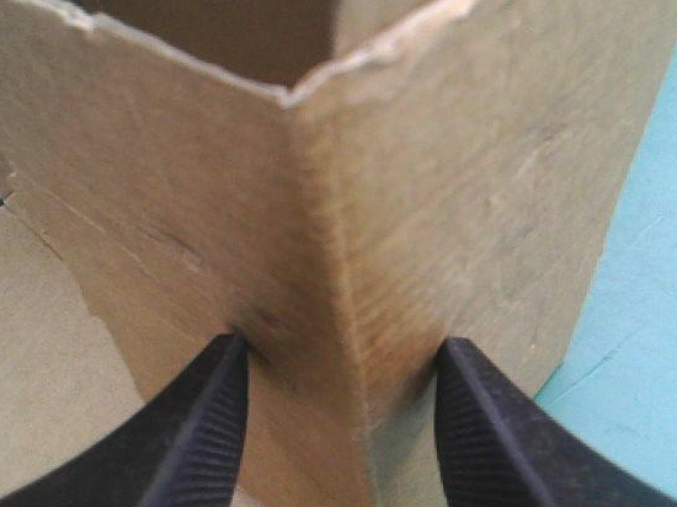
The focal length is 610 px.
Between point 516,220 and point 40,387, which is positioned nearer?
point 516,220

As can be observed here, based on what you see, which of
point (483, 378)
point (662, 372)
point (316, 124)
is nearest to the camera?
point (316, 124)

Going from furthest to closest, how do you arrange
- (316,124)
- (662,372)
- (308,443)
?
(662,372) → (308,443) → (316,124)

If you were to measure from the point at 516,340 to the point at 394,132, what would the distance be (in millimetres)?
107

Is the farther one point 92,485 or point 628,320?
point 628,320

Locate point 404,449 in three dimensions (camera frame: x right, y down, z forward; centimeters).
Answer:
(1.4, 4.2, 13.4)

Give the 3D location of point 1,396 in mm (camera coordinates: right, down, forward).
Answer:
(-151, 64, 279)

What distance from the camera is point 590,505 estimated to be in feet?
0.226

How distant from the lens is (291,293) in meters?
0.091

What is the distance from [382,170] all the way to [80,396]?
0.237 metres

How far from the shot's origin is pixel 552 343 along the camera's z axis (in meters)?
0.205

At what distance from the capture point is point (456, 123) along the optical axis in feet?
0.272

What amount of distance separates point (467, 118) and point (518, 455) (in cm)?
4.5

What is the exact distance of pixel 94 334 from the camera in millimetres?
282

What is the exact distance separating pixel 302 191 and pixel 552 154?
0.212 feet

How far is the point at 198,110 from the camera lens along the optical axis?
0.074 meters

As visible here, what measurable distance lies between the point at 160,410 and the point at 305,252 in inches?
1.29

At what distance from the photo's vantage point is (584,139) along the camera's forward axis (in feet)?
0.410

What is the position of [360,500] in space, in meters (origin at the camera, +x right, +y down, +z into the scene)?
(0.005, 0.054, 0.138)

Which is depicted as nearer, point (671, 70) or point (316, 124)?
point (316, 124)

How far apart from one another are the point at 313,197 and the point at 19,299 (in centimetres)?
27.9

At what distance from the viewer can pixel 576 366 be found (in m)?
0.232

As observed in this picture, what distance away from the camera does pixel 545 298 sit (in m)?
0.169
